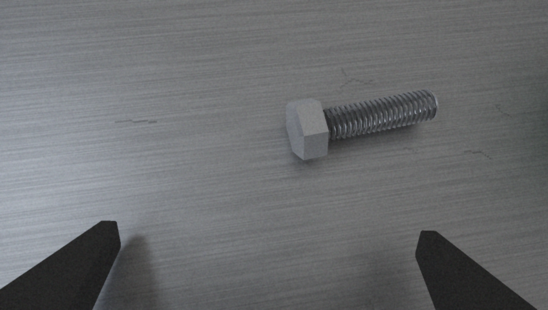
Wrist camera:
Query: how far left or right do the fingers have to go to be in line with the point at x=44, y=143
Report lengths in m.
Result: 0.065 meters to the left
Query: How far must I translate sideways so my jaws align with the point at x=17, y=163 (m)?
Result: 0.071 meters to the left
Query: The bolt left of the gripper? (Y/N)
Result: N
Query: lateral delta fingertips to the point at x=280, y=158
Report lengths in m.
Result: 0.003 meters to the right
